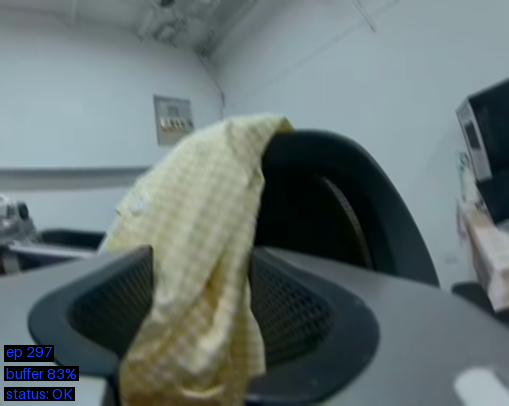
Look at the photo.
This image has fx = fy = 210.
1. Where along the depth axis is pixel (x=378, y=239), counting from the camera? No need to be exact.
16 cm from the camera.
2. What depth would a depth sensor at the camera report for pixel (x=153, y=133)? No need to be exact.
183 cm.
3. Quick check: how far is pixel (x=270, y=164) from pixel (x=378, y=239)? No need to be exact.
The distance is about 10 cm.
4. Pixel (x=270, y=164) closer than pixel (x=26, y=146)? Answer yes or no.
Yes
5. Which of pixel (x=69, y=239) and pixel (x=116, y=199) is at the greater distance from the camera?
Pixel (x=116, y=199), I'd say.
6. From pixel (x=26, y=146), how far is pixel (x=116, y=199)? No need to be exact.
I'd say 89 cm.
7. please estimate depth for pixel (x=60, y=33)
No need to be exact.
Depth: 104 cm.
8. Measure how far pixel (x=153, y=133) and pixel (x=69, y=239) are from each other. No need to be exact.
195 cm
